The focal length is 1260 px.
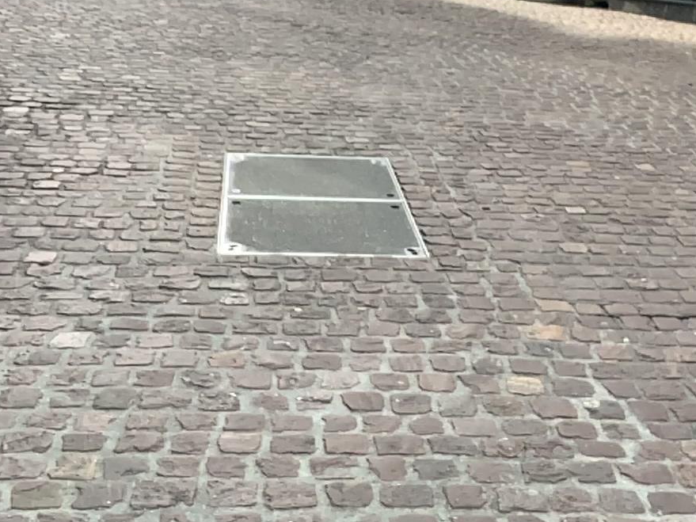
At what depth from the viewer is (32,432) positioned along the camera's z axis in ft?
9.01

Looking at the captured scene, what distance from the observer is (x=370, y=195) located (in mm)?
4632

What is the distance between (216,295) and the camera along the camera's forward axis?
140 inches

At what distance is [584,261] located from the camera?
13.3 ft

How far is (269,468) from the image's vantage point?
2.63 meters

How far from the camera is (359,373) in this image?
3101mm

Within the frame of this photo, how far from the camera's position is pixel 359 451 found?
2.72 metres

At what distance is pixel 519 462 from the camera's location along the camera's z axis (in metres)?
2.70

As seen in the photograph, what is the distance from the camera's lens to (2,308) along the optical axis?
11.2 feet
